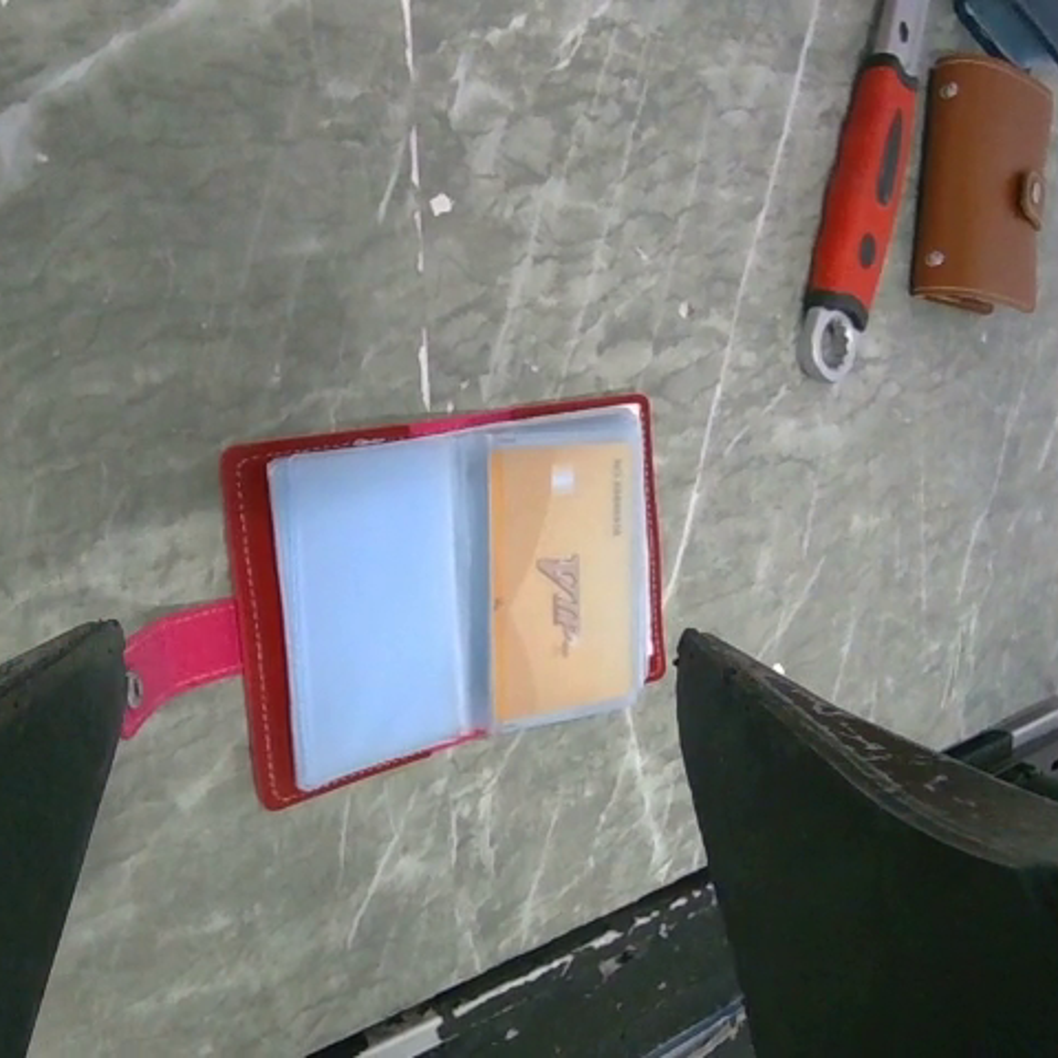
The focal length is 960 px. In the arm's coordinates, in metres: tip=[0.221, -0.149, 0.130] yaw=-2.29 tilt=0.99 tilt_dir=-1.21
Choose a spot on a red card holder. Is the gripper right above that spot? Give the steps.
Red card holder: pixel (208, 644)
Going straight down, the gripper lands at: (144, 577)
Offset right in the picture ≈ 0.017 m
Offset up in the picture ≈ -0.020 m
Picture right, in the arm's axes = (cos(yaw), sin(yaw)) = (cos(-2.29), sin(-2.29)) = (-0.659, -0.752)
Picture up, in the arm's axes = (-sin(yaw), cos(yaw)) = (0.752, -0.659)
Move = offset right × picture right + offset up × picture up = 0.017 × (-0.659, -0.752) + (-0.020) × (0.752, -0.659) = (-0.026, 0.000) m
New position = tip + move = (0.221, -0.149) + (-0.026, 0.000) = (0.195, -0.149) m
Length of the move = √((-0.026)² + 0.000²) = 0.026 m
Lined up (within 0.02 m)? 0.026 ≥ 0.02, so no
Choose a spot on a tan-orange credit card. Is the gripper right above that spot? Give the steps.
Tan-orange credit card: pixel (565, 640)
Going straight down, the gripper lands at: (144, 577)
Offset right in the picture ≈ 0.131 m
Offset up in the picture ≈ -0.026 m
Picture right, in the arm's axes = (cos(yaw), sin(yaw)) = (cos(-2.29), sin(-2.29)) = (-0.659, -0.752)
Picture up, in the arm's axes = (-sin(yaw), cos(yaw)) = (0.752, -0.659)
Move = offset right × picture right + offset up × picture up = 0.131 × (-0.659, -0.752) + (-0.026) × (0.752, -0.659) = (-0.106, -0.081) m
New position = tip + move = (0.221, -0.149) + (-0.106, -0.081) = (0.115, -0.230) m
Length of the move = √((-0.106)² + (-0.081)²) = 0.133 m
Lined up (within 0.02 m)? 0.133 ≥ 0.02, so no
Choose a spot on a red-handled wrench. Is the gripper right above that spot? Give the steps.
Red-handled wrench: pixel (876, 131)
Going straight down, the gripper lands at: (144, 577)
Offset right in the picture ≈ 0.292 m
Offset up in the picture ≈ 0.168 m
Picture right, in the arm's axes = (cos(yaw), sin(yaw)) = (cos(-2.29), sin(-2.29)) = (-0.659, -0.752)
Picture up, in the arm's axes = (-sin(yaw), cos(yaw)) = (0.752, -0.659)
Move = offset right × picture right + offset up × picture up = 0.292 × (-0.659, -0.752) + 0.168 × (0.752, -0.659) = (-0.066, -0.330) m
New position = tip + move = (0.221, -0.149) + (-0.066, -0.330) = (0.155, -0.479) m
Length of the move = √((-0.066)² + (-0.330)²) = 0.337 m
Lined up (within 0.02 m)? 0.337 ≥ 0.02, so no
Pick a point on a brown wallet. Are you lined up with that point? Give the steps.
Brown wallet: pixel (986, 100)
Going straight down, the gripper lands at: (144, 577)
Offset right in the picture ≈ 0.366 m
Offset up in the picture ≈ 0.195 m
Picture right, in the arm's axes = (cos(yaw), sin(yaw)) = (cos(-2.29), sin(-2.29)) = (-0.659, -0.752)
Picture up, in the arm's axes = (-sin(yaw), cos(yaw)) = (0.752, -0.659)
Move = offset right × picture right + offset up × picture up = 0.366 × (-0.659, -0.752) + 0.195 × (0.752, -0.659) = (-0.095, -0.404) m
New position = tip + move = (0.221, -0.149) + (-0.095, -0.404) = (0.126, -0.553) m
Length of the move = √((-0.095)² + (-0.404)²) = 0.415 m
Lined up (within 0.02 m)? 0.415 ≥ 0.02, so no
